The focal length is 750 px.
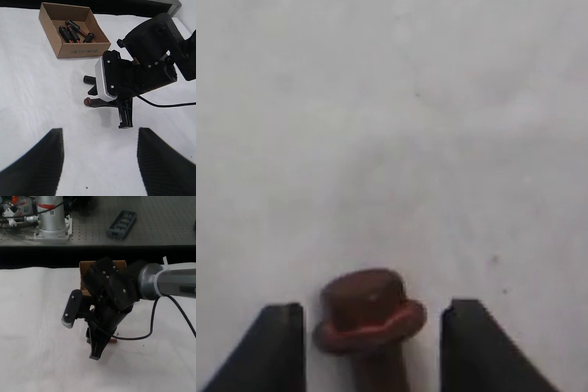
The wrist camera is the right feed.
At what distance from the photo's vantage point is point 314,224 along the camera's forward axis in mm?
143

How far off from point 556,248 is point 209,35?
0.263ft

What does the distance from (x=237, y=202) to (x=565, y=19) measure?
0.246 feet

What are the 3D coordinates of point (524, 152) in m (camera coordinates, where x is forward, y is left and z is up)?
(0.151, -0.027, 0.009)

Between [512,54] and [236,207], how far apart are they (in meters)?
0.062

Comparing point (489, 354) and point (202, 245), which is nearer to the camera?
point (489, 354)

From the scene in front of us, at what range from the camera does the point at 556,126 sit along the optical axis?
152 mm

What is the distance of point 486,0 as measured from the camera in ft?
0.482

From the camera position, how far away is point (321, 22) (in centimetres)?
14.0

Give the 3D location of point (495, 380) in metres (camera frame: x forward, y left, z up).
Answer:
(0.093, -0.012, -0.022)

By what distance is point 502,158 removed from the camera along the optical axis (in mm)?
150

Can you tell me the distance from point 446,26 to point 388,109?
0.066ft

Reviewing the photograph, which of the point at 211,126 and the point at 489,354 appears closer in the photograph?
the point at 489,354

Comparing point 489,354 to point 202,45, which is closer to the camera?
point 489,354

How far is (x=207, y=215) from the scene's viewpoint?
13.8 centimetres

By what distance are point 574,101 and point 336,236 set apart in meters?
0.056

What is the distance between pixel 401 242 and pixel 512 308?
0.087ft

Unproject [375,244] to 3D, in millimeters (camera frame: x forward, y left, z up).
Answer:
(146, 3, -9)

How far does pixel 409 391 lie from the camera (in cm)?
14.6

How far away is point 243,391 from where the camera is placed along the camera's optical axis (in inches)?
3.59

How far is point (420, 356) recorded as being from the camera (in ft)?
0.491
